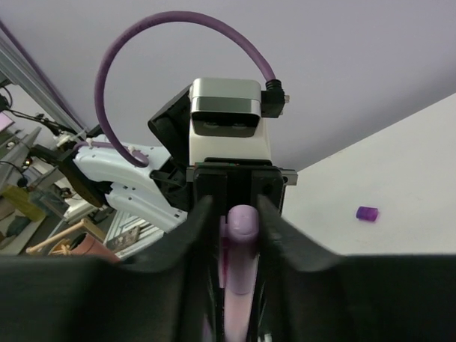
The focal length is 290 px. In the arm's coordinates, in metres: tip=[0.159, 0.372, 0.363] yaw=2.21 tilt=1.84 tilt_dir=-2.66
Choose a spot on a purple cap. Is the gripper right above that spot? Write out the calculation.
Purple cap: pixel (366, 214)
Going straight down, the gripper lands: below the picture
Error right in the picture ~ 0.077 m
Error up in the picture ~ 0.273 m
Picture right, in the arm's axes = (cos(yaw), sin(yaw)) = (cos(2.21), sin(2.21)) = (-0.597, 0.803)
Picture up, in the arm's axes = (-sin(yaw), cos(yaw)) = (-0.803, -0.597)
Move = error right * picture right + error up * picture up = 0.077 * (-0.597, 0.803) + 0.273 * (-0.803, -0.597) = (-0.265, -0.101) m
New position = tip + move = (0.159, 0.372) + (-0.265, -0.101) = (-0.106, 0.271) m
Length of the move = sqrt((-0.265)**2 + (-0.101)**2) = 0.284 m
Lined up (within 0.02 m)? 0.284 >= 0.02, so no
